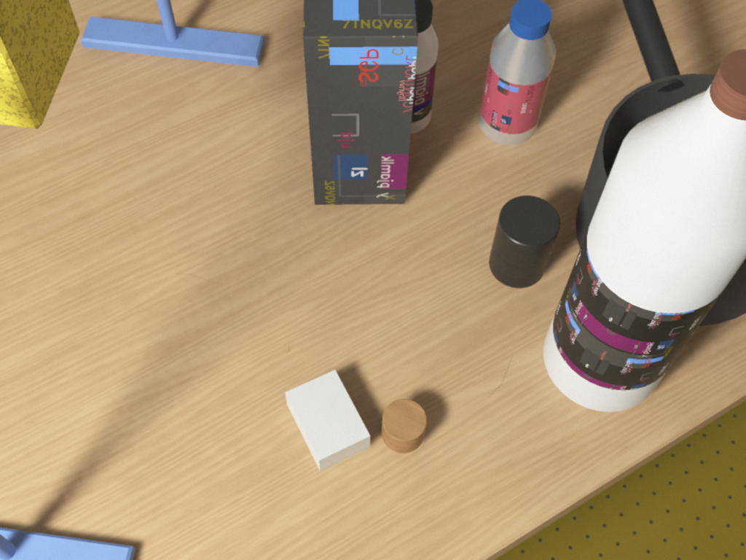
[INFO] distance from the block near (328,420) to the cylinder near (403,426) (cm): 5
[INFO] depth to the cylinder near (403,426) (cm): 65
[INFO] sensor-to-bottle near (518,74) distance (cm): 73
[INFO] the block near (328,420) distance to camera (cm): 66
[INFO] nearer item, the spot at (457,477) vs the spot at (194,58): spot at (457,477)
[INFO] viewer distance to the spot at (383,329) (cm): 72
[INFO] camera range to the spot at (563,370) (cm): 67
